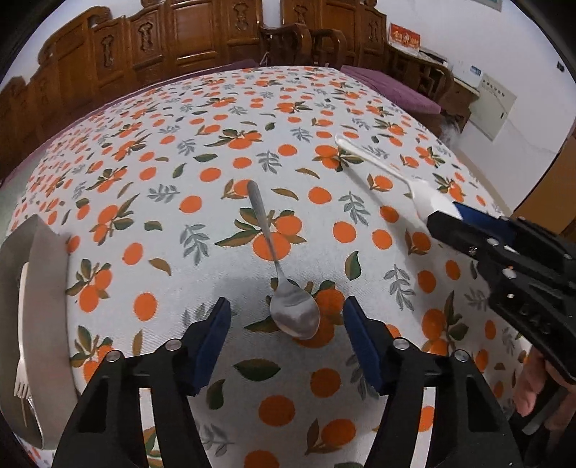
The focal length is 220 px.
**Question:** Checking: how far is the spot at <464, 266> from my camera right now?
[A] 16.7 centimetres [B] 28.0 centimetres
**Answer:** [A] 16.7 centimetres

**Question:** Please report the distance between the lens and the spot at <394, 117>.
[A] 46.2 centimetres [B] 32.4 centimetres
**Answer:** [B] 32.4 centimetres

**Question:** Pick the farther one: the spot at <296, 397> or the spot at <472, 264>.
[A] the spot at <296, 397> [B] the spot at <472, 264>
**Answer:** [B] the spot at <472, 264>

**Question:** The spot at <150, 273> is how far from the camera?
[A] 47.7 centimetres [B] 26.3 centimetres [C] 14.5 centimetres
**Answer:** [C] 14.5 centimetres

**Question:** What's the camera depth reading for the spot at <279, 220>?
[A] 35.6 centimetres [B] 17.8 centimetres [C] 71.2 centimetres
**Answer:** [B] 17.8 centimetres

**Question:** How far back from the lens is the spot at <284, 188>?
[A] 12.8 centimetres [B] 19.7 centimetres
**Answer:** [B] 19.7 centimetres

